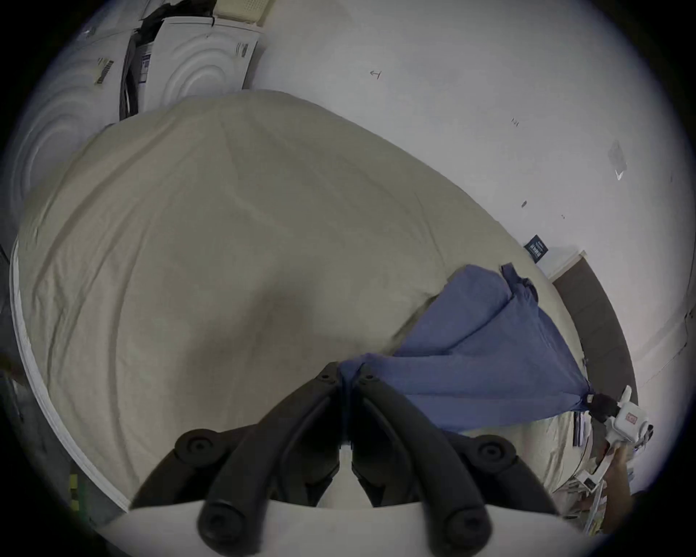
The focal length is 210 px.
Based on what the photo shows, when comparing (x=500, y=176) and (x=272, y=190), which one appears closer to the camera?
(x=272, y=190)

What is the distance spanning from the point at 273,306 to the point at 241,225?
0.094 metres

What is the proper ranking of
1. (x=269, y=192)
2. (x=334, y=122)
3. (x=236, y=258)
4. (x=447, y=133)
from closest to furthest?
(x=236, y=258)
(x=269, y=192)
(x=334, y=122)
(x=447, y=133)

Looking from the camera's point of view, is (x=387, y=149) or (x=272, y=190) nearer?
(x=272, y=190)

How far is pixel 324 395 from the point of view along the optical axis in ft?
0.252

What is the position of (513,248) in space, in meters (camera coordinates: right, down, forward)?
(0.684, -0.130, 0.669)

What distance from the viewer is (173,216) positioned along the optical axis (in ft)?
0.529

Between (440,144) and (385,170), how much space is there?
1.932 ft

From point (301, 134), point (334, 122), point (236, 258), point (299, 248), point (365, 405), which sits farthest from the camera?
point (334, 122)

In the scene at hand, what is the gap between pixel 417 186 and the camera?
0.476 m

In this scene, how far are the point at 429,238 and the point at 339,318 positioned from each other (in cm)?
23.1

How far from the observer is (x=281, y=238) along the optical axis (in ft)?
0.637

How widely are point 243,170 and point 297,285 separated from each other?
0.633 feet

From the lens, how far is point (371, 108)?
724 mm

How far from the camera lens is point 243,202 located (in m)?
0.200

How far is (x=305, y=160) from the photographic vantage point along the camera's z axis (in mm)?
309

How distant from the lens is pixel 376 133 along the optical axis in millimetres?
804

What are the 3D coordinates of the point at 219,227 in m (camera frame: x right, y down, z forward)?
(-0.127, -0.051, 0.173)

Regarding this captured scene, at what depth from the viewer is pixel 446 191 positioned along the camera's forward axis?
62.7 cm

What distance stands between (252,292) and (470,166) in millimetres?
1062

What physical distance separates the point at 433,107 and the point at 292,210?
909 millimetres

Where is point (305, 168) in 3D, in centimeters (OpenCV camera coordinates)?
(-6.7, -17.5, 29.2)

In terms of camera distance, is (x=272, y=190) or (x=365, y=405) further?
(x=272, y=190)
